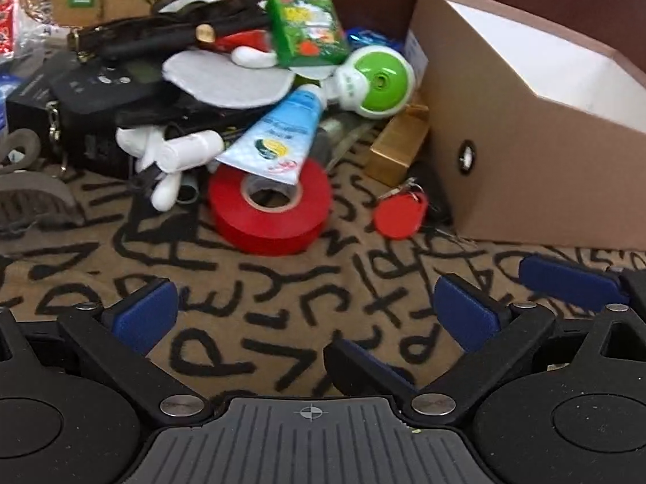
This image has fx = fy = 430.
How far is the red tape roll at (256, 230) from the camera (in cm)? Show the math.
Actual span ~ 7.0 cm
Edge pixels: (212, 212), (330, 205)
Apparent span = sqrt((330 - 212)**2 + (212 - 205)**2) = 118 px
Depth = focal length * actual span / apparent span = 430 * 7.0 / 118 = 25.5 cm
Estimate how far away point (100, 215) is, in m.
0.238
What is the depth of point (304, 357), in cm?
19.3
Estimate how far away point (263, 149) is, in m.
0.255
